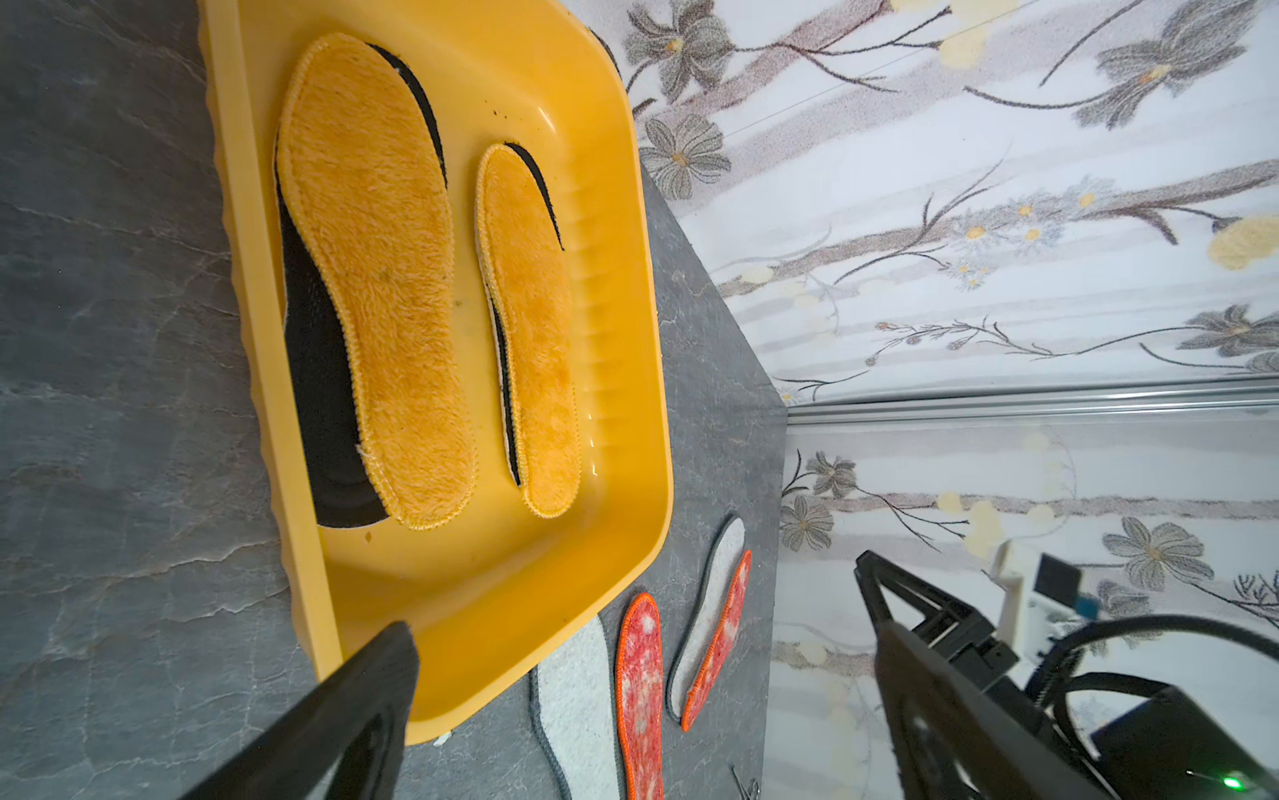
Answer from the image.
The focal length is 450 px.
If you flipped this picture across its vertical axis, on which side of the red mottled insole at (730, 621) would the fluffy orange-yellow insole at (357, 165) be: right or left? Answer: right
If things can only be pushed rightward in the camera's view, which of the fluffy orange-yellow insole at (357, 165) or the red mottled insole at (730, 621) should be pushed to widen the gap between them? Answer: the red mottled insole
